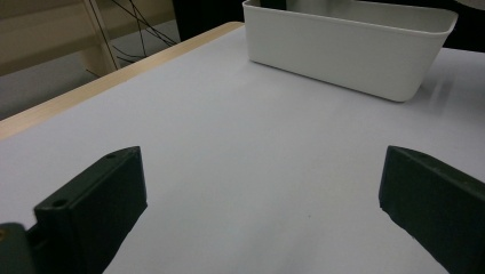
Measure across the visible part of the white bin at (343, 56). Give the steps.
Physical span ≈ 26.3 cm
Opposite edges: (246, 37), (436, 56)
Span in pixels = sqrt((436 - 246)^2 + (56 - 37)^2) = 191 px
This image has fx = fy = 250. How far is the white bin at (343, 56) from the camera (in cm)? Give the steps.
Distance = focal length * physical span / span in pixels = 250 * 26.3 / 191 = 34.4 cm
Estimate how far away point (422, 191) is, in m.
0.07
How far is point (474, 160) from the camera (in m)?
0.26
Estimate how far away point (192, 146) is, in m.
0.29
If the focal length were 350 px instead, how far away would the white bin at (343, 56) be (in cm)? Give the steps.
Distance = focal length * physical span / span in pixels = 350 * 26.3 / 191 = 48.2 cm
